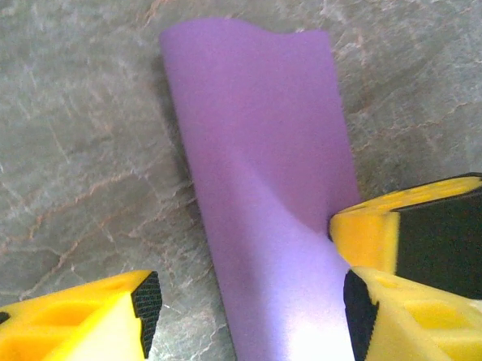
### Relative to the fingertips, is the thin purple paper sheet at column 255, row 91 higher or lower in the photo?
higher

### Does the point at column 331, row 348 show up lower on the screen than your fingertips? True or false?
true

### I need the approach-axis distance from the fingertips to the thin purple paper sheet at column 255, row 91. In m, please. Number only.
0.07

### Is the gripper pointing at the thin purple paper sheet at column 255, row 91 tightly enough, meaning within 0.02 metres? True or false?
false

